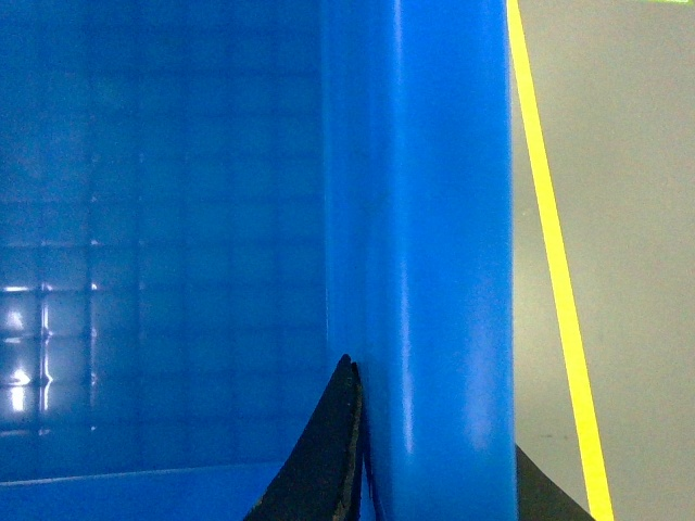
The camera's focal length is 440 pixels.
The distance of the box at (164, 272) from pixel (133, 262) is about 1.6 cm.
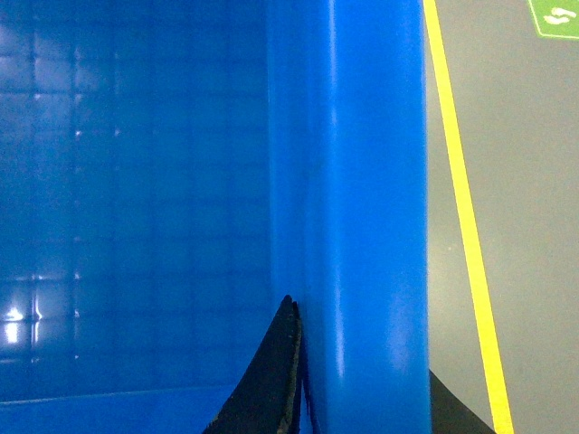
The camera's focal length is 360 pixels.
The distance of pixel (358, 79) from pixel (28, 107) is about 23.8 cm.
